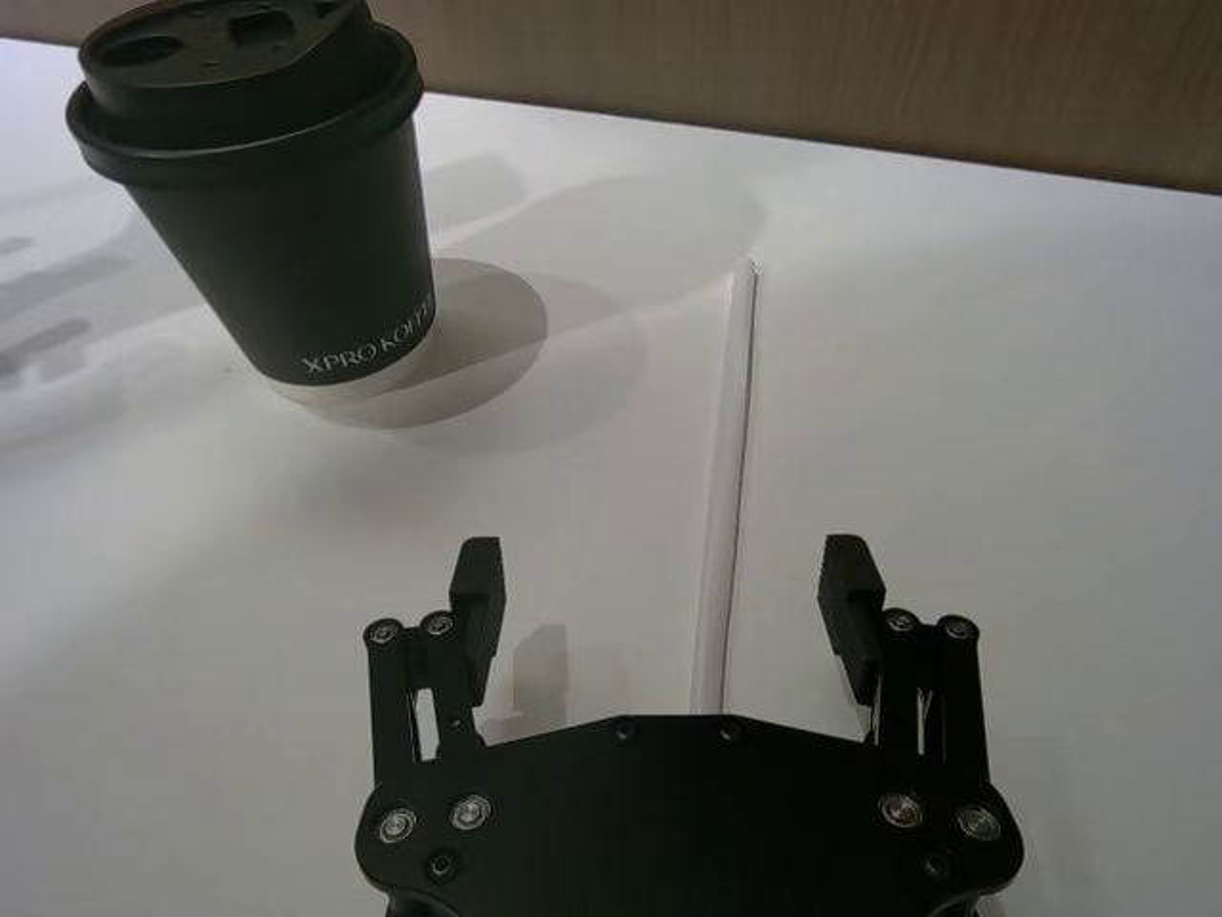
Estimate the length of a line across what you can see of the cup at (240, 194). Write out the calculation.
Real size ~ 7.3 cm
Opposite edges: (135, 200), (421, 184)
Size in the image = sqrt((421 - 135)**2 + (200 - 184)**2) = 286 px
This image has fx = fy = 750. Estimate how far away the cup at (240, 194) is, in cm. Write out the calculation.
Distance from the camera = focal length * real size / size in the image = 750 * 7.3 / 286 = 19.1 cm
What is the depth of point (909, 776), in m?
0.110
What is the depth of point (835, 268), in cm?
29.1
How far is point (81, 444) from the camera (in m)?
0.243
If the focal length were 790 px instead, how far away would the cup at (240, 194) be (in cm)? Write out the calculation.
Distance from the camera = focal length * real size / size in the image = 790 * 7.3 / 286 = 20.2 cm
